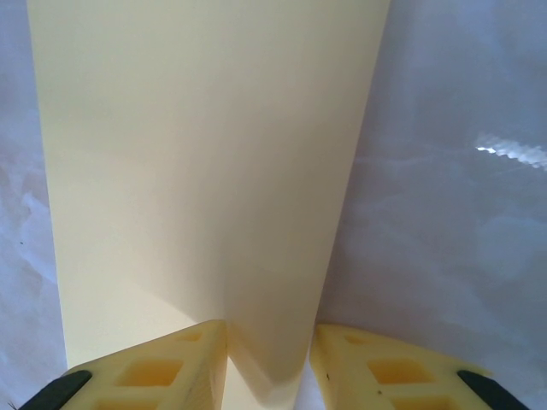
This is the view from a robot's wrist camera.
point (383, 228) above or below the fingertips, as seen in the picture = above
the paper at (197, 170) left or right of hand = left
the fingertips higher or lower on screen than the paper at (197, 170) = lower
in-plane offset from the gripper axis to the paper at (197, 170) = 0.019 m to the left; 0.046 m up
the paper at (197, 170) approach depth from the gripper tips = 0.007 m
